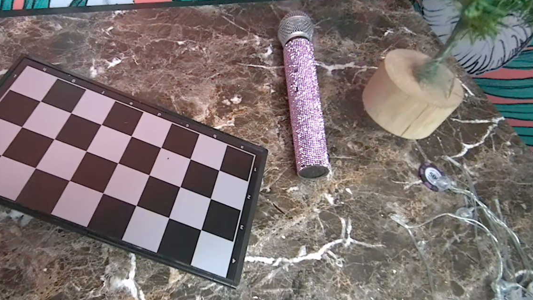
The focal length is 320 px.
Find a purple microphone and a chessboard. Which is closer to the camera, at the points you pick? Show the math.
Purple microphone: pixel (296, 28), depth ≈ 44.3 cm
Chessboard: pixel (66, 150), depth ≈ 30.1 cm
Compare the depths: 30.1 < 44.3
Closer to the camera: chessboard
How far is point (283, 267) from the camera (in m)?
0.328
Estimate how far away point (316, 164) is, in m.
0.353
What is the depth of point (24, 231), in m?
0.288
